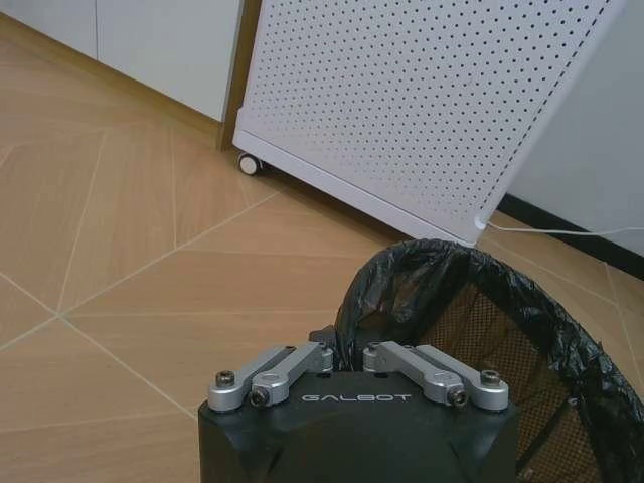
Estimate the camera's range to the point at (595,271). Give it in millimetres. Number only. 1050
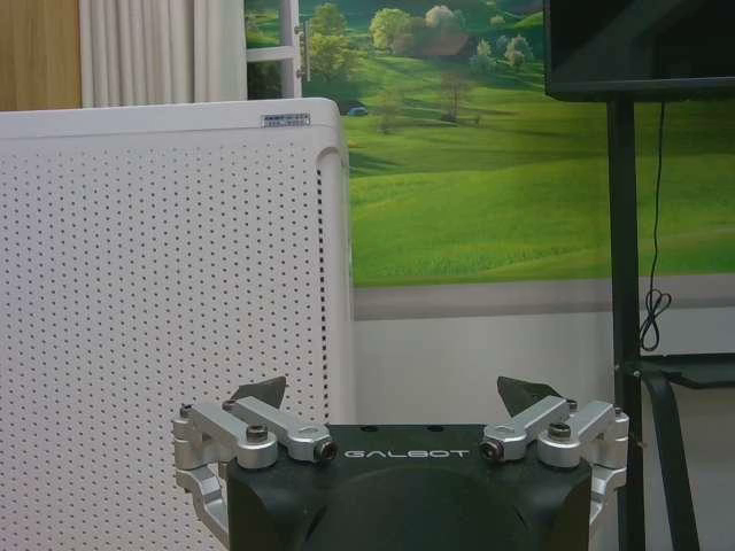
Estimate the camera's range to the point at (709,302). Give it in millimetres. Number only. 1111
